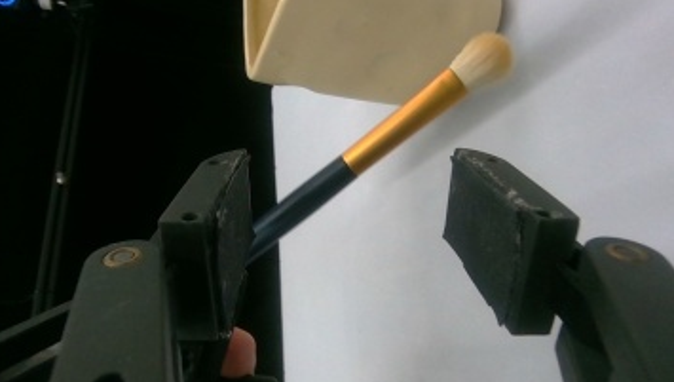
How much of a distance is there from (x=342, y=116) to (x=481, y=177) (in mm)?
286

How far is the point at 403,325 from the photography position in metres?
0.268

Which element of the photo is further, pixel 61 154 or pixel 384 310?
pixel 61 154

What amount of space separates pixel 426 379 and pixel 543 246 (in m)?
0.200

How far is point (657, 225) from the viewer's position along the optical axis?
0.464 feet

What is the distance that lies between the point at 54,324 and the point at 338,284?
29.0 cm

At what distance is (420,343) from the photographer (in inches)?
9.90

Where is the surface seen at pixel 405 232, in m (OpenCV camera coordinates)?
(0.045, 0.028, 0.273)

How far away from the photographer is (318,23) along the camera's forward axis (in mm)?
177

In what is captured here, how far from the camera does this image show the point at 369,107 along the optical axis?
328mm

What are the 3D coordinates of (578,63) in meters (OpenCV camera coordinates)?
(0.098, -0.052, 0.171)

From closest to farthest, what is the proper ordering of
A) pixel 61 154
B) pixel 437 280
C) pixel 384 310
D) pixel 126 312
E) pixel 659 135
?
pixel 126 312 → pixel 659 135 → pixel 437 280 → pixel 384 310 → pixel 61 154

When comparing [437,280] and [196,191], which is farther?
[437,280]

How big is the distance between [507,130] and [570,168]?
38 mm

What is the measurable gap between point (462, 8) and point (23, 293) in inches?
37.86

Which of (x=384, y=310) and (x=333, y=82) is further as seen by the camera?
(x=384, y=310)

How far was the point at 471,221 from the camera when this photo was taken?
9.6 cm

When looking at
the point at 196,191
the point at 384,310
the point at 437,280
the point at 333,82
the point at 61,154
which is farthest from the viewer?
the point at 61,154

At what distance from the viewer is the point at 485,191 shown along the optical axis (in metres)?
0.089

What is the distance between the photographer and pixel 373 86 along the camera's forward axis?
0.224m

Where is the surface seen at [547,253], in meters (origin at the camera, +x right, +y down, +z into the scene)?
(0.037, 0.011, 0.074)

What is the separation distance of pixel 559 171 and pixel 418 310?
0.121 meters

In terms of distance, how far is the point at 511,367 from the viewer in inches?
7.49
